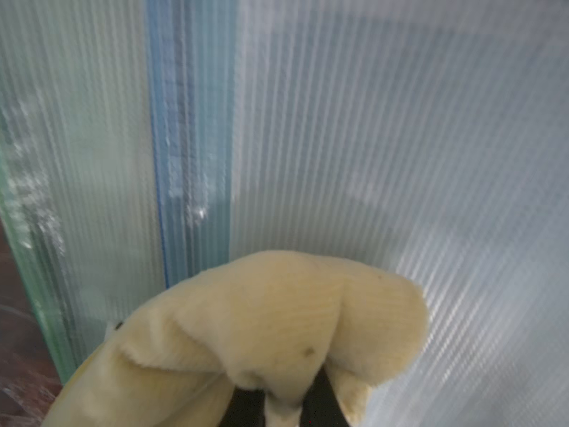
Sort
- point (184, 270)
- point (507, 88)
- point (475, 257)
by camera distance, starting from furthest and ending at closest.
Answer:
point (184, 270) > point (475, 257) > point (507, 88)

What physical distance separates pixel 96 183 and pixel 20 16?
0.060 m

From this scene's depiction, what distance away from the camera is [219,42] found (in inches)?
3.16

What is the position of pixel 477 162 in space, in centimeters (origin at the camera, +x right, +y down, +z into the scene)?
(6.6, -1.6, 8.3)

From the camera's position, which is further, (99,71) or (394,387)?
(394,387)

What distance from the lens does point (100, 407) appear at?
0.265 feet

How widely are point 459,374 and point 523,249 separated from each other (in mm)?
67

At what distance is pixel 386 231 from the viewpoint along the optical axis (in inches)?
3.82

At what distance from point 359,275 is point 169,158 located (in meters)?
0.085

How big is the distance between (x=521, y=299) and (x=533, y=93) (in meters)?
0.075

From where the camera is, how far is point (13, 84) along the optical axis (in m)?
0.097

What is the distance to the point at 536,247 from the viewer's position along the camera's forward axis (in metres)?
0.091

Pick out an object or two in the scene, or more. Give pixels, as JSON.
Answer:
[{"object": "cloth", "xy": [278, 324]}]

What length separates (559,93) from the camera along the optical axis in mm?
72

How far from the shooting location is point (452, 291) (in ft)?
0.337

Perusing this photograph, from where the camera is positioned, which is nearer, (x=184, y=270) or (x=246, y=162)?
(x=246, y=162)

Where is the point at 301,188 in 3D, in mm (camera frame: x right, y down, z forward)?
(7, -9, 95)

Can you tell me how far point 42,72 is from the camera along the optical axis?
0.093 m
